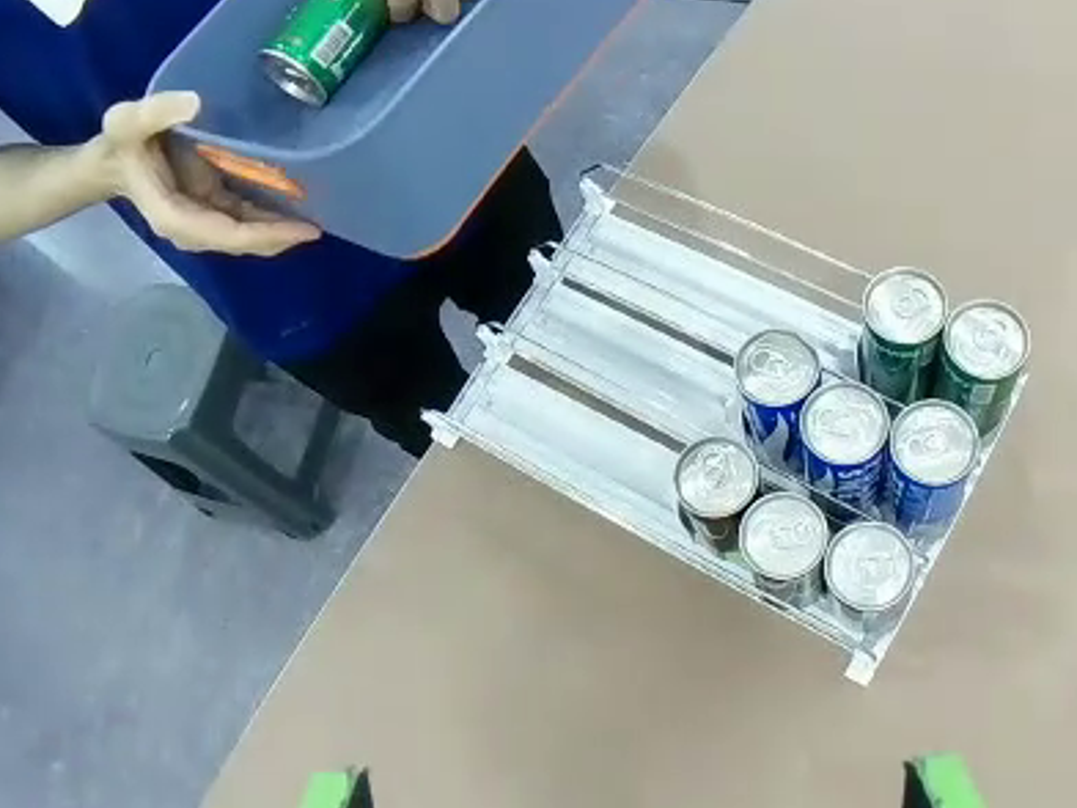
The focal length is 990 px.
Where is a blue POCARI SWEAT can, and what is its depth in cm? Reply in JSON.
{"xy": [932, 443], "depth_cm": 54.6}
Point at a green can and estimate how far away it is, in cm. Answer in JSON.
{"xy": [336, 23], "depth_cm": 49.8}
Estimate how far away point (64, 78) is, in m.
0.532
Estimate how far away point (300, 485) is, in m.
1.718
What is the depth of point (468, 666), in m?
0.708
